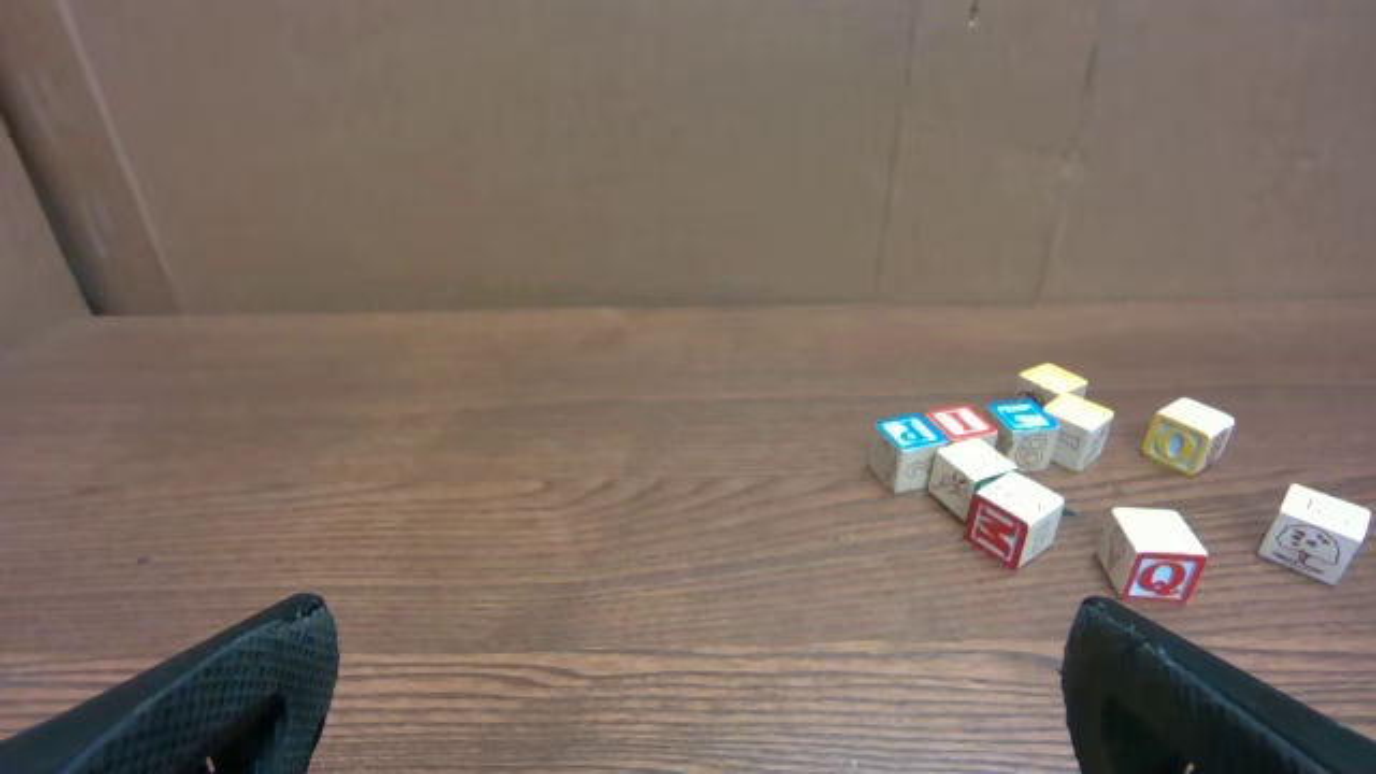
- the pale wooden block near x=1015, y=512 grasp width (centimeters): 4.0
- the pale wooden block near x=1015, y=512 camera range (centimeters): 32.9
